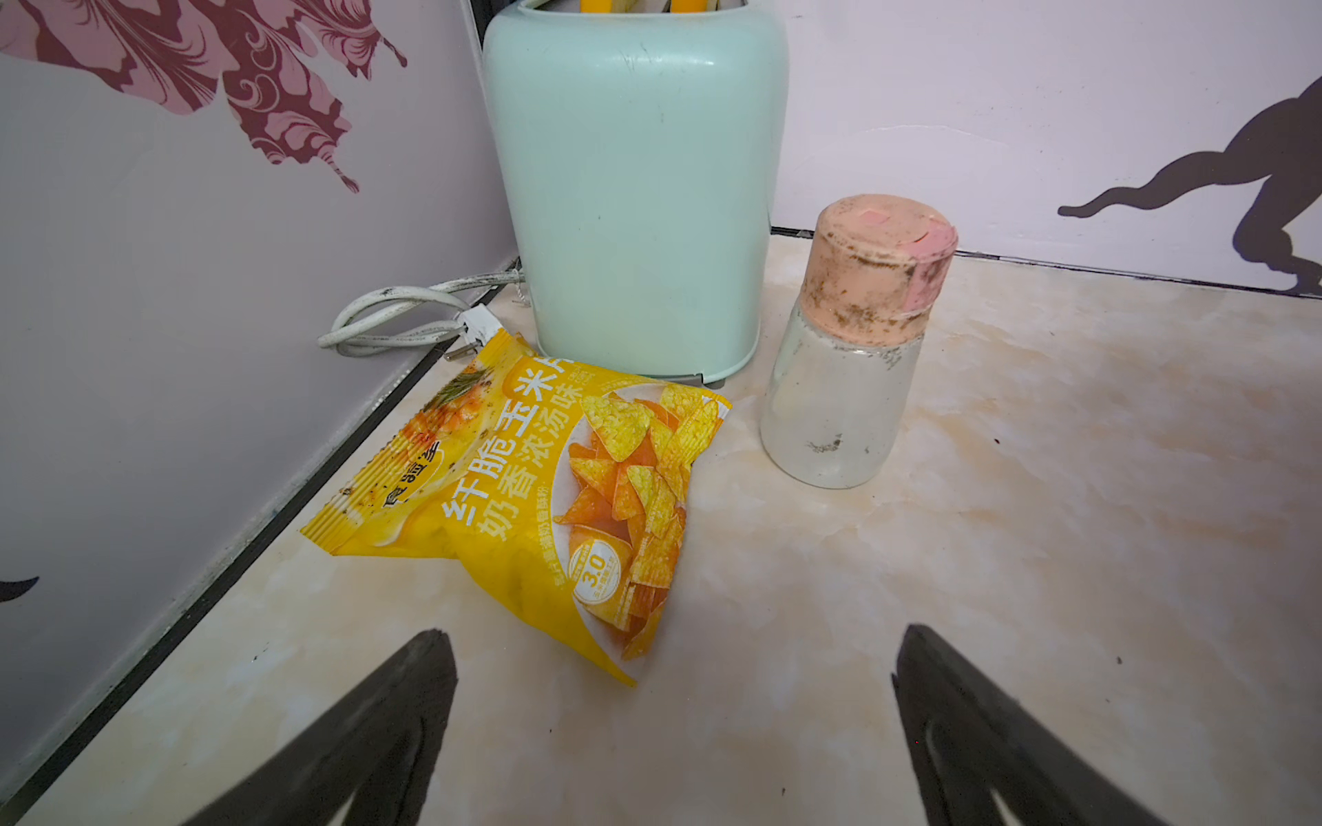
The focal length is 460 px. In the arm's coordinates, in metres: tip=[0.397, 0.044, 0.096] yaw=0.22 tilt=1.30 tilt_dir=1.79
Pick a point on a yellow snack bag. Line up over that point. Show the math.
Yellow snack bag: at (530, 480)
Where the gripper would land: (670, 758)
Gap right in the picture ≈ -0.052 m
Gap up in the picture ≈ 0.072 m
Picture right, in the arm's axes = (cos(yaw), sin(yaw)) = (cos(0.22), sin(0.22)) = (0.976, 0.218)
Picture up, in the arm's axes = (-sin(yaw), cos(yaw)) = (-0.218, 0.976)
Move = gap right * picture right + gap up * picture up = -0.052 * (0.976, 0.218) + 0.072 * (-0.218, 0.976) = (-0.066, 0.059) m
Goal = tip + move = (0.397, 0.044) + (-0.066, 0.059) = (0.331, 0.103) m
Distance to move = sqrt((-0.066)^2 + 0.059^2) = 0.089 m
Already lined up (within 0.02 m)? 0.089 >= 0.02, so no
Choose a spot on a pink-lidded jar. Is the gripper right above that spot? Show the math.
Pink-lidded jar: at (883, 245)
Where the gripper would land: (670, 758)
Gap right in the picture ≈ 0.073 m
Gap up in the picture ≈ 0.109 m
Picture right, in the arm's axes = (cos(yaw), sin(yaw)) = (cos(0.22), sin(0.22)) = (0.976, 0.218)
Picture up, in the arm's axes = (-sin(yaw), cos(yaw)) = (-0.218, 0.976)
Move = gap right * picture right + gap up * picture up = 0.073 * (0.976, 0.218) + 0.109 * (-0.218, 0.976) = (0.047, 0.122) m
Goal = tip + move = (0.397, 0.044) + (0.047, 0.122) = (0.444, 0.166) m
Distance to move = sqrt(0.047^2 + 0.122^2) = 0.131 m
Lined up (within 0.02 m)? 0.131 >= 0.02, so no
